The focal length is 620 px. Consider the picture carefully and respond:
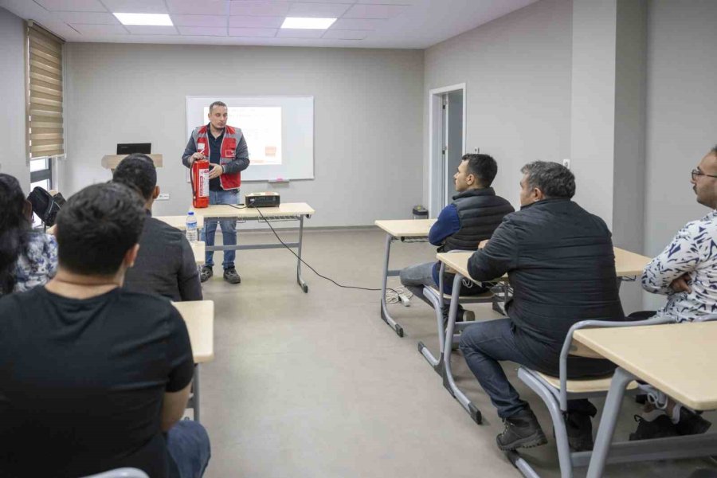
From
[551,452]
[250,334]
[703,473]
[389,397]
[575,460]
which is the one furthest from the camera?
[250,334]

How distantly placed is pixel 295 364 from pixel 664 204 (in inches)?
104

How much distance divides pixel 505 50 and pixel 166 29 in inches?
143

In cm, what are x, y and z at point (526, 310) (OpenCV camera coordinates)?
(65, 28, 242)

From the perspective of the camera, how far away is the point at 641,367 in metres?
1.62

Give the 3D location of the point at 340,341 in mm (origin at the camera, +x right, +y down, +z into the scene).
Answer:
(-116, 665, 4043)

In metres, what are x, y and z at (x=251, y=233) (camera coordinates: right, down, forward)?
(-1.44, -0.07, 8.38)

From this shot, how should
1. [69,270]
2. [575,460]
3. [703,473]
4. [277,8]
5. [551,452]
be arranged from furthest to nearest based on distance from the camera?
1. [277,8]
2. [551,452]
3. [575,460]
4. [703,473]
5. [69,270]

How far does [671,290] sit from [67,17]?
5.96 metres

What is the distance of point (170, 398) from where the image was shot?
1379 mm

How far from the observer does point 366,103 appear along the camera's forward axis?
8.57m

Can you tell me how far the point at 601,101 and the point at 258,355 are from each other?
9.29ft

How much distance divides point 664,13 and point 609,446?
3.31m

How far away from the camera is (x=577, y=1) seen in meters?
4.50

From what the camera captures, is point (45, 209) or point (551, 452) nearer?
point (551, 452)

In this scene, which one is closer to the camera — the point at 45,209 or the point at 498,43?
the point at 45,209

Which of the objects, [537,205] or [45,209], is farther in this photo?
[45,209]

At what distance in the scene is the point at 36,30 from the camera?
6.48 m

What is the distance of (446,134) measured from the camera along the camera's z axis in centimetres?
843

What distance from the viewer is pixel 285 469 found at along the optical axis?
98.3 inches

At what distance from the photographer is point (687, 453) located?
200 centimetres

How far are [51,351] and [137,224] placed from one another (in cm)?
30

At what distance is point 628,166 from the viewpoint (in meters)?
4.19
